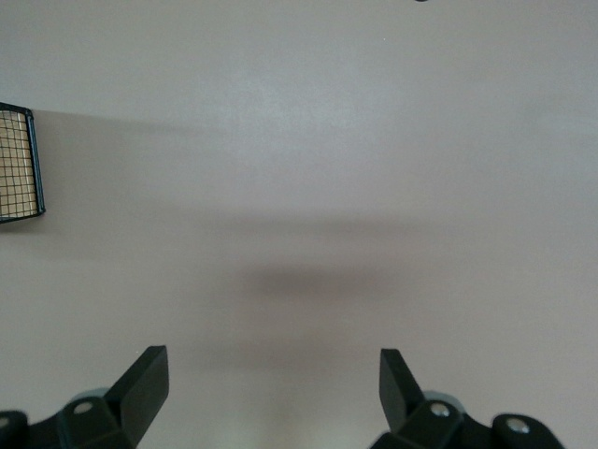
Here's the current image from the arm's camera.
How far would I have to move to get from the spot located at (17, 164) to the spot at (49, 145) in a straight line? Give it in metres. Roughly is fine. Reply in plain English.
Roughly 0.05m.
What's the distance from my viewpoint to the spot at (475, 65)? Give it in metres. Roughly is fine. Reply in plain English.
Approximately 0.52m.
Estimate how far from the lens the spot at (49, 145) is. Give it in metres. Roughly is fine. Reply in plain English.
It's roughly 0.54m from the lens.
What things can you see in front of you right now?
I can see part of a dark-rimmed wire mesh object, a pale, plain surface and my two black gripper fingers.
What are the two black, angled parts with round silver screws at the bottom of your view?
My gripper's fingers
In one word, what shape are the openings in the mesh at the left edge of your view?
Square
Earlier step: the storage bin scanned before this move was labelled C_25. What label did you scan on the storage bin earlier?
The storage bin was labelled C_25.
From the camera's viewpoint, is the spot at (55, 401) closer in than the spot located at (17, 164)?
No
